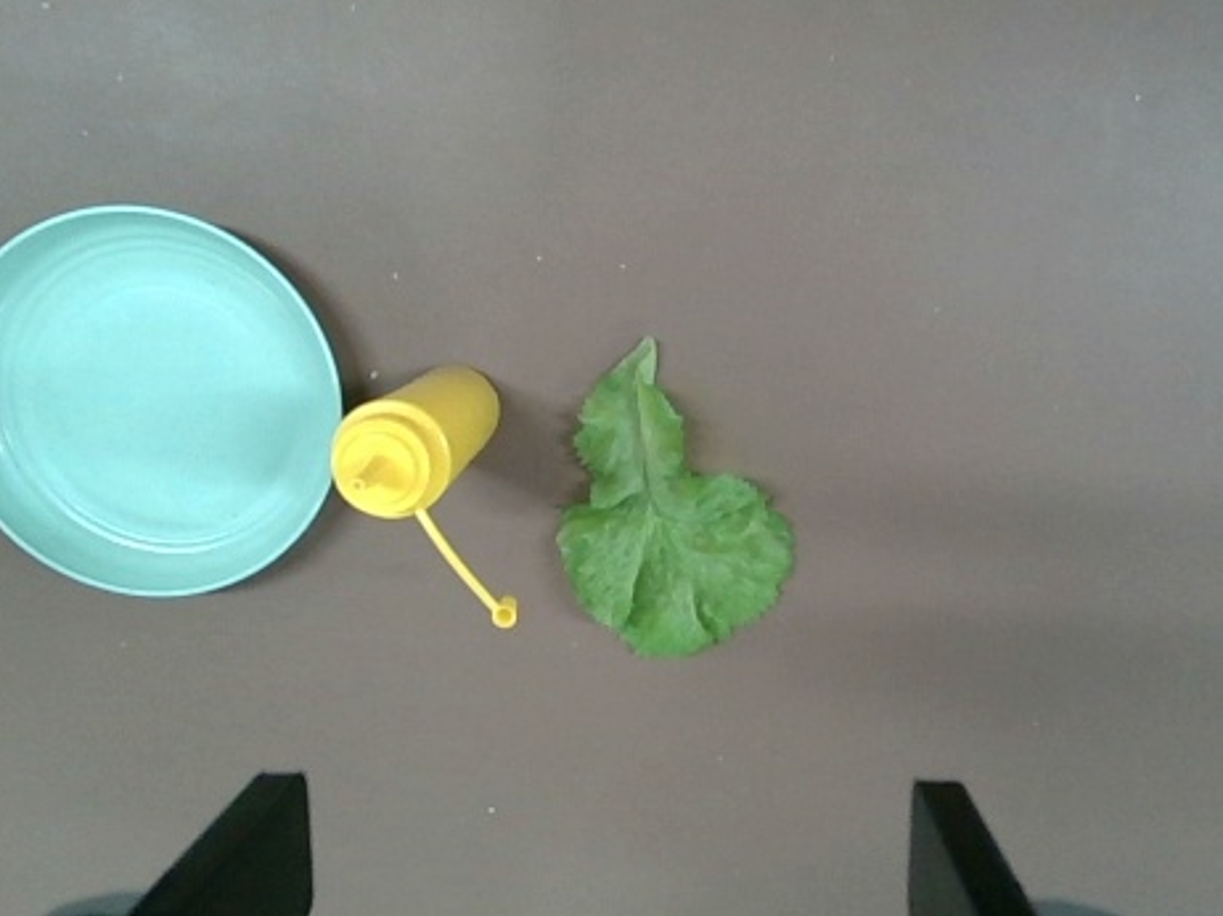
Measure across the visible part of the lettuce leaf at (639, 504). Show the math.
Actual size ≈ 14.5 cm
Edges: (577, 419), (734, 632)
Size in pixels = √((734 - 577)² + (632 - 419)²) = 265 px
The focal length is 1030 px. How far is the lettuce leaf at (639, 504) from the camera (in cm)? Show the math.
Depth = focal length · actual size / size in pixels = 1030 · 14.5 / 265 = 56.4 cm
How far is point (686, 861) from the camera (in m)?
0.593
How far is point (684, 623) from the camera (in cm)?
55.1
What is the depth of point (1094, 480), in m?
0.555
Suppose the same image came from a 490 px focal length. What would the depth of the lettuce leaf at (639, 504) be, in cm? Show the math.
Depth = focal length · actual size / size in pixels = 490 · 14.5 / 265 = 26.8 cm
